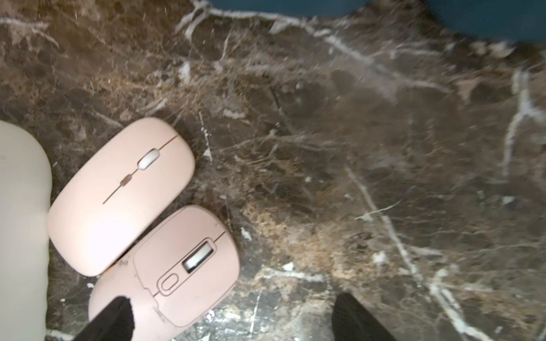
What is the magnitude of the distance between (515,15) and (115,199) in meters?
0.250

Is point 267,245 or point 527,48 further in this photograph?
point 527,48

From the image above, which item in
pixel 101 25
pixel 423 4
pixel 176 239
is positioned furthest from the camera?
pixel 423 4

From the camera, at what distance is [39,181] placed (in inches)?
5.99

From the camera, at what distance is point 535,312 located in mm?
206

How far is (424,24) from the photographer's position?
20.2cm

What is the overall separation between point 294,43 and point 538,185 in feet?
0.617

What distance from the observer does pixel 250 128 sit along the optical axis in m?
0.187

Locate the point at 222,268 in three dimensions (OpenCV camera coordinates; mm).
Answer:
(-32, 56, 161)

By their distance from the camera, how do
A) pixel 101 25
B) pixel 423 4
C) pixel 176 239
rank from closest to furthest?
pixel 176 239, pixel 101 25, pixel 423 4

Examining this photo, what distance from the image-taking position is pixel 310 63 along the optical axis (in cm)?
19.3

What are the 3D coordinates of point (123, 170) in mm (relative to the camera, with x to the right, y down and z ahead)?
(-95, 0, 155)

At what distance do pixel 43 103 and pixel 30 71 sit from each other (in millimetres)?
26

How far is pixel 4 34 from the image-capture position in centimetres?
16.8

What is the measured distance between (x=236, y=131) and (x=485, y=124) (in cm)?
17.1

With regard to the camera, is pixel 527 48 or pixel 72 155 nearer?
pixel 72 155

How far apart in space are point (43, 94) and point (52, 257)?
11.3cm

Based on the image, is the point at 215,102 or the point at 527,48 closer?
the point at 215,102

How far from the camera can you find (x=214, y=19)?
186mm

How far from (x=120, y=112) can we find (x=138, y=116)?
1.4 centimetres

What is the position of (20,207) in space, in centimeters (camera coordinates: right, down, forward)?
(-15.0, 2.1, 13.6)

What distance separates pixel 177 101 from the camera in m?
0.182

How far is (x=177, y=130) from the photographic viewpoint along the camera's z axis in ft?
0.598
